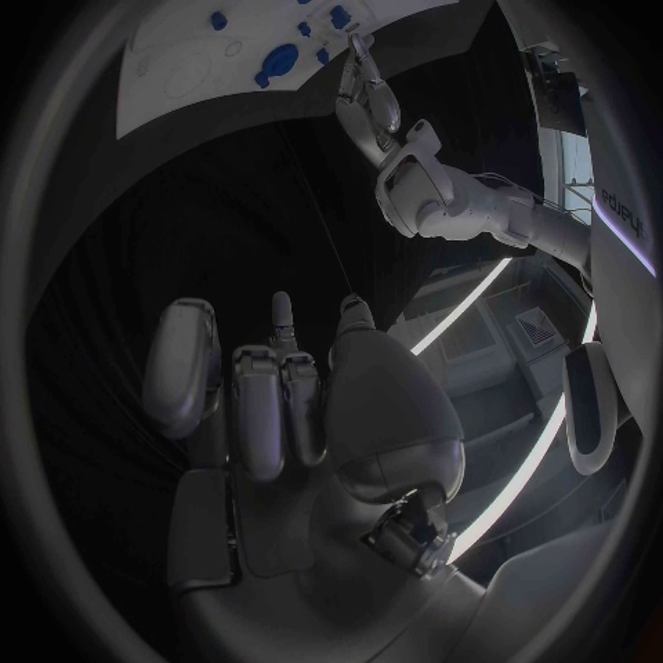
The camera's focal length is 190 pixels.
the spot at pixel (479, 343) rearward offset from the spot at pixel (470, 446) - 1.4 ft
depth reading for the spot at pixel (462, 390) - 6.5 ft
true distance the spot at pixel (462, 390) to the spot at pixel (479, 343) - 1.8 ft
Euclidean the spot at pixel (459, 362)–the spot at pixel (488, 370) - 1.4 ft
